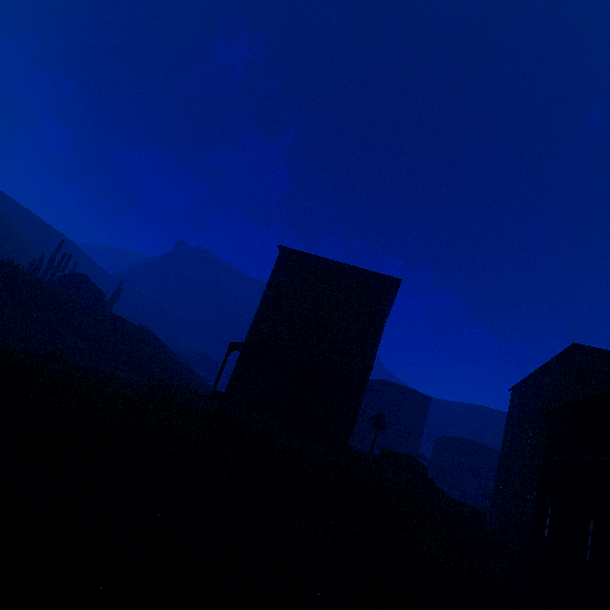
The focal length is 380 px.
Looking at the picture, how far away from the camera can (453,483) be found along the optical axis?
47401mm

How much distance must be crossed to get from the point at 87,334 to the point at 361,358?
24.3 m

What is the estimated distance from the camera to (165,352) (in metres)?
42.2

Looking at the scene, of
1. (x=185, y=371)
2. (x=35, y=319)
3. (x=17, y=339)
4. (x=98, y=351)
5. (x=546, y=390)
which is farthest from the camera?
(x=185, y=371)

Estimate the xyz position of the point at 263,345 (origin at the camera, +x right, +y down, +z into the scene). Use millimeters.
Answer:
(-2534, 2508, 24075)

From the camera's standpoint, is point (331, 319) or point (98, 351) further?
point (98, 351)

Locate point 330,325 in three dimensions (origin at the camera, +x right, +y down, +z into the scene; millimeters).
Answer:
(1657, 1320, 24064)

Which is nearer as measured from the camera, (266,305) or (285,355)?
(285,355)

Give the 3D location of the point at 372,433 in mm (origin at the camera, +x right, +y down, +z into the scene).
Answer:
(8640, 16358, 47502)

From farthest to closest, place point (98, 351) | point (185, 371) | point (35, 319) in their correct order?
1. point (185, 371)
2. point (98, 351)
3. point (35, 319)

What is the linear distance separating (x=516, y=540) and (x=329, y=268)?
781 inches

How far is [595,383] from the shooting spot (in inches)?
707

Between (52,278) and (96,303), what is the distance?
649 centimetres

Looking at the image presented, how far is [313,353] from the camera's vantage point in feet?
77.3

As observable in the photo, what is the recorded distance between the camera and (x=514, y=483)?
23529 millimetres

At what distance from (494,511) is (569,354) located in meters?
14.8

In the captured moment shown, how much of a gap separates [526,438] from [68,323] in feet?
117

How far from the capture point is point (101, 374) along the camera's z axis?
20.1 metres

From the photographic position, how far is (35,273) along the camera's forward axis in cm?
4407

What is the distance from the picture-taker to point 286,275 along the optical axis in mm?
25479

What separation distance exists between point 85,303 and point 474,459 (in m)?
48.7

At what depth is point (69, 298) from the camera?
118ft
